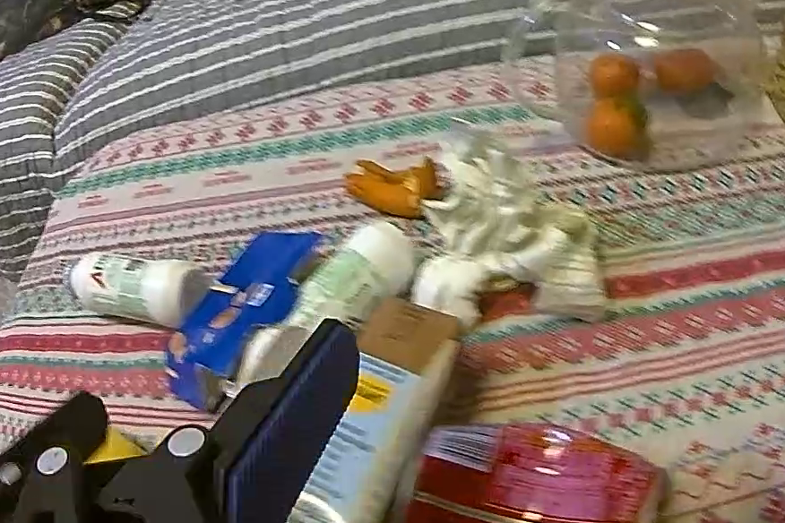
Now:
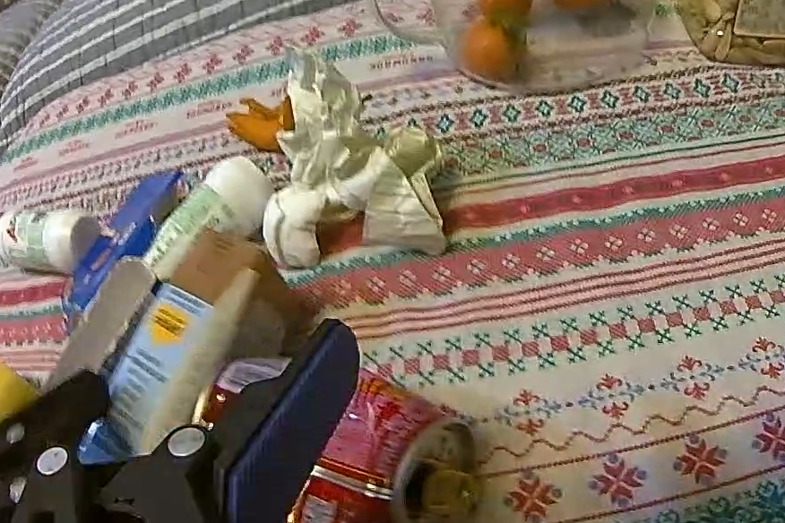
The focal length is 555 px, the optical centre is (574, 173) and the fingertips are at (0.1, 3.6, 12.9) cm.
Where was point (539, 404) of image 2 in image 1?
[708, 452]
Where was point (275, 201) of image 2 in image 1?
[431, 268]
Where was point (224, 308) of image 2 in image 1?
[429, 377]
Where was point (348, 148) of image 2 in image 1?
[522, 223]
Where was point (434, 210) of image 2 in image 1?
[600, 283]
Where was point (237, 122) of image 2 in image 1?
[356, 183]
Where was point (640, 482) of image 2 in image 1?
out of view
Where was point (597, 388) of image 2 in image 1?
[755, 435]
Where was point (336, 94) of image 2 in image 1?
[512, 171]
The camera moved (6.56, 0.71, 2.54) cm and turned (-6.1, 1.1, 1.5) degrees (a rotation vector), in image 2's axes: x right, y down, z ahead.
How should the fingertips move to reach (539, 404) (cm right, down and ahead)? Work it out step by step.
Match in image 1: (708, 452)
Lens distortion: too large to triangulate
Depth by eye ≈ 18.5 cm
Right of the camera ≈ -1.2 cm
Down from the camera ≈ 8.2 cm
Offset = (right, down, depth) − fingertips = (-1.2, 8.2, 18.5) − (0.1, 3.6, 12.9) = (-1.3, 4.6, 5.6) cm
If I closed now, would that point be between the fingertips? no
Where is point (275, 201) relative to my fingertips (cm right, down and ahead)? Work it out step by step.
Match in image 1: (431, 268)
Lens distortion: too large to triangulate
Depth by eye ≈ 22.6 cm
Right of the camera ≈ -13.6 cm
Down from the camera ≈ 1.2 cm
Offset = (right, down, depth) − fingertips = (-13.6, 1.2, 22.6) − (0.1, 3.6, 12.9) = (-13.7, -2.4, 9.7) cm
If I closed now, would that point be between the fingertips? no
